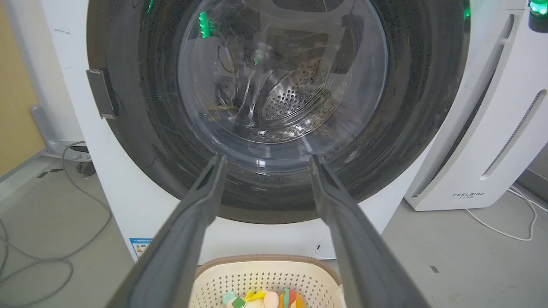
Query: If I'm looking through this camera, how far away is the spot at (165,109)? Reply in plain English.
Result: The z-distance from the camera to the spot at (165,109) is 11.7 in.
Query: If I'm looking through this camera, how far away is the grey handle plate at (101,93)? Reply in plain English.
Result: The z-distance from the camera to the grey handle plate at (101,93) is 9.8 in.
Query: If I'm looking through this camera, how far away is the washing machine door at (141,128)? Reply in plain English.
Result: The z-distance from the camera to the washing machine door at (141,128) is 11.3 in.
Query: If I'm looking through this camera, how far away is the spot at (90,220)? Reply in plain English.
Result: The z-distance from the camera to the spot at (90,220) is 24.9 in.
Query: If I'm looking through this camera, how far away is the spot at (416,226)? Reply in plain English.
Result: The z-distance from the camera to the spot at (416,226) is 28.6 in.
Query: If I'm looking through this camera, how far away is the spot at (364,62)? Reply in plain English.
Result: The z-distance from the camera to the spot at (364,62) is 12.7 in.
